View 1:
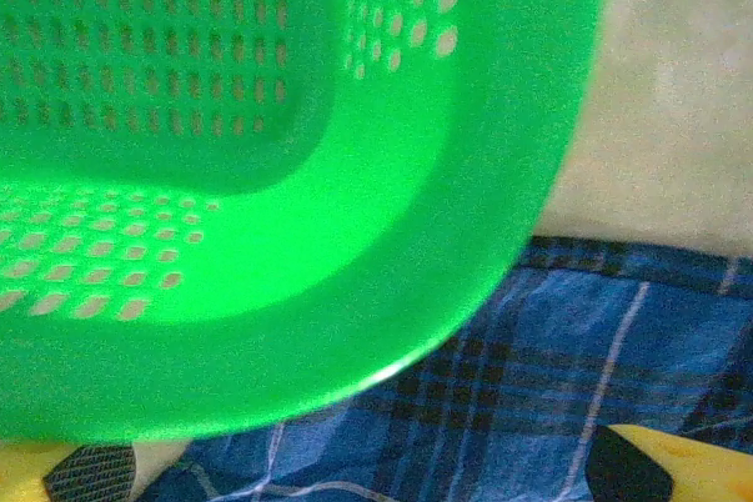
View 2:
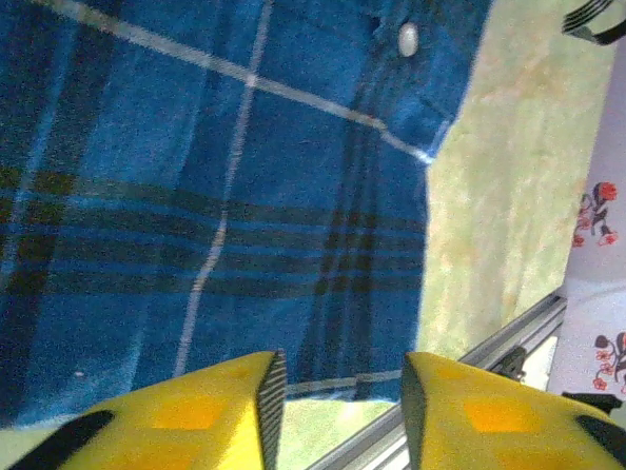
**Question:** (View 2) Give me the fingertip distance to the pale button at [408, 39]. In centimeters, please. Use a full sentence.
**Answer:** The distance from the fingertips to the pale button at [408, 39] is 13.2 centimeters.

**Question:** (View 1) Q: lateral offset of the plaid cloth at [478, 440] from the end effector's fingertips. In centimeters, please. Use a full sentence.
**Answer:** Centering the tool tip on the plaid cloth at [478, 440] calls for a sideways translation of 4.5 centimeters right.

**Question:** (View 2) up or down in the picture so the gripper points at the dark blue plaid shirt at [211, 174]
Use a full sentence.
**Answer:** The gripper, to aim squarely at the dark blue plaid shirt at [211, 174], must move in the image up.

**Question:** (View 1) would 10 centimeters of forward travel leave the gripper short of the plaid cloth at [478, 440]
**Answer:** No

